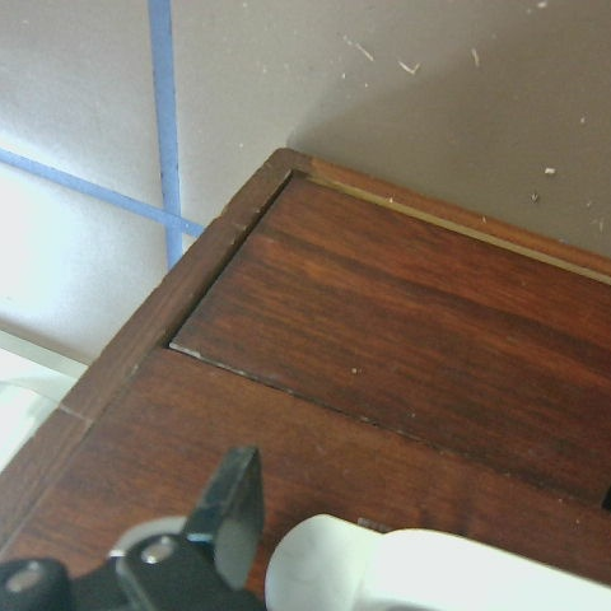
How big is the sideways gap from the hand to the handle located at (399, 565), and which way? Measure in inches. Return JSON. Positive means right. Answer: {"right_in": -0.4}
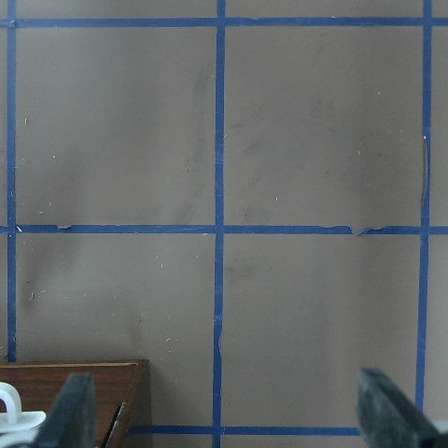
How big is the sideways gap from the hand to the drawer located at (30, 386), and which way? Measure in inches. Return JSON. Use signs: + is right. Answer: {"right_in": -7.3}
